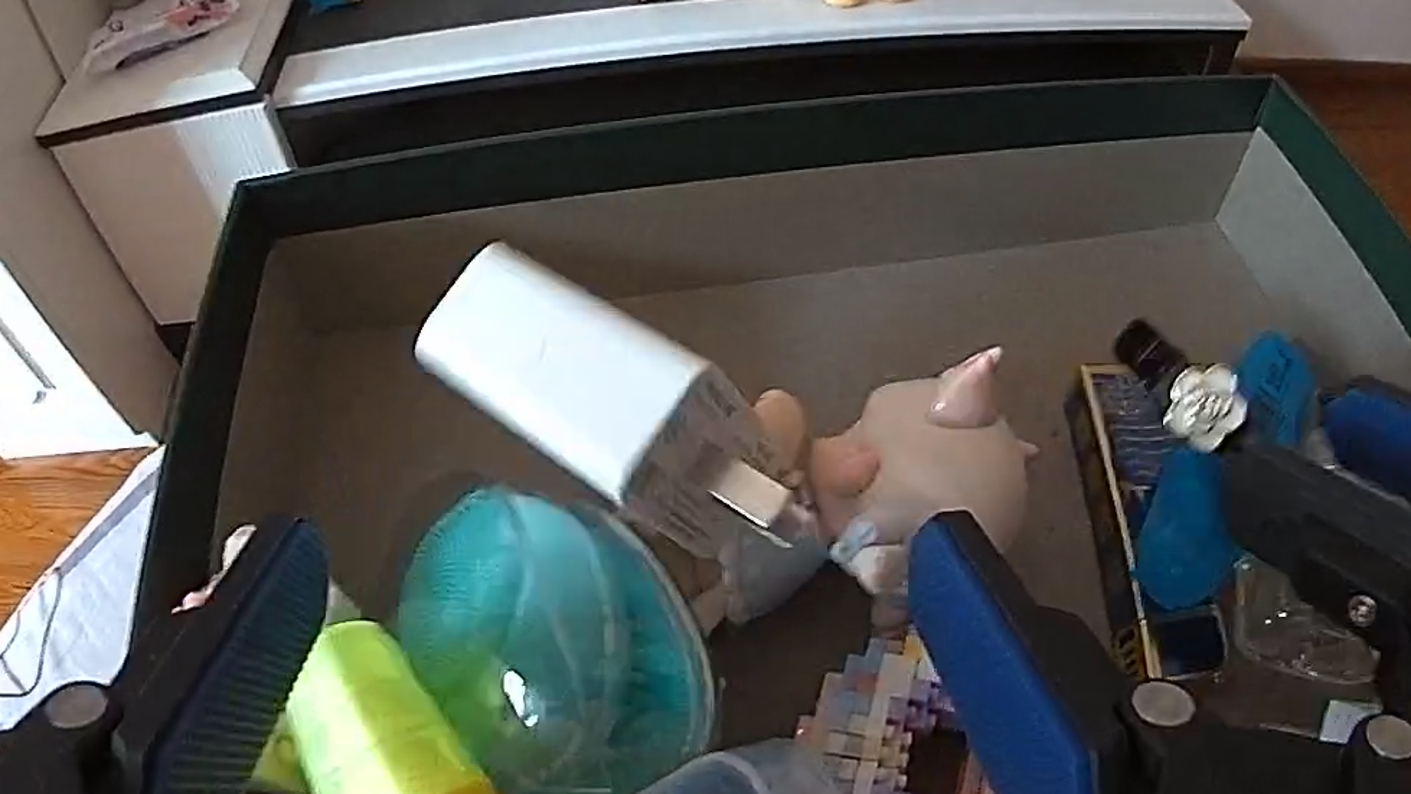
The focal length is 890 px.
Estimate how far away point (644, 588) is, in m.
0.136
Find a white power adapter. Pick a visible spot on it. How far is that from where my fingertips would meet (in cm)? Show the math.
Where the fingertips would meet: pixel (609, 516), depth: about 13.1 cm
White power adapter: pixel (590, 398), depth: about 12.0 cm
Forward = object depth - fingertip depth = 12.0 - 13.1 = -1.1 cm
Right of the fingertips: about -0.3 cm
Down from the fingertips: about -1.9 cm
Distance = sqrt(forward^2 + right^2 + down^2) = sqrt((-1.1)^2 + (-0.3)^2 + (-1.9)^2) = 2.2 cm
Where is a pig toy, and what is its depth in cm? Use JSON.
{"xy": [936, 448], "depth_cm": 13.7}
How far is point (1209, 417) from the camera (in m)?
0.142
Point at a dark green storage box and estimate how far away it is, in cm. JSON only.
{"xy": [921, 146], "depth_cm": 20.2}
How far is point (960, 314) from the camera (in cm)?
21.6
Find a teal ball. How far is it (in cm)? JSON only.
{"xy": [546, 636], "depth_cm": 12.4}
